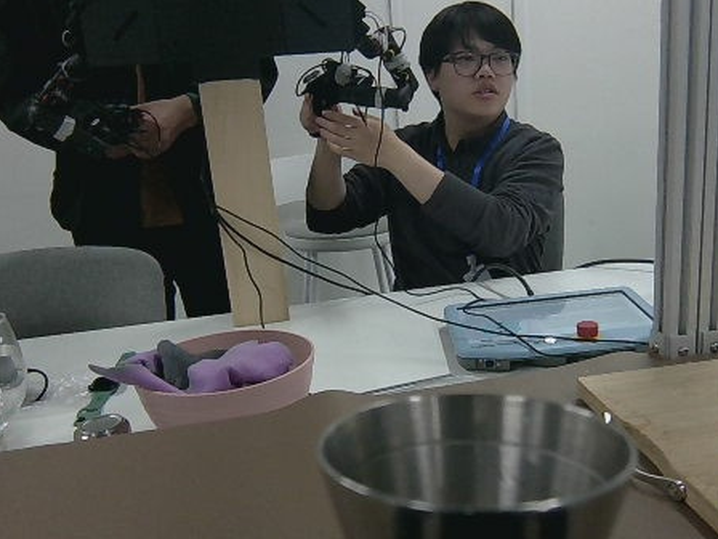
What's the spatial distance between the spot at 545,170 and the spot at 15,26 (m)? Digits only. 1.07
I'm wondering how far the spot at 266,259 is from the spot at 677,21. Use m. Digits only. 0.77
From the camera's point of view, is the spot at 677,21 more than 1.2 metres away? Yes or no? no
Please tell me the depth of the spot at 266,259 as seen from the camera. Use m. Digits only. 1.23
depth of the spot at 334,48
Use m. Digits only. 1.18
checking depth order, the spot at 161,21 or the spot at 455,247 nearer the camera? spot at 161,21
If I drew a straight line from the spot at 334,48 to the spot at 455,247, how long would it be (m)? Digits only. 0.47
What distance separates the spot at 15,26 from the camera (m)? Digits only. 1.53
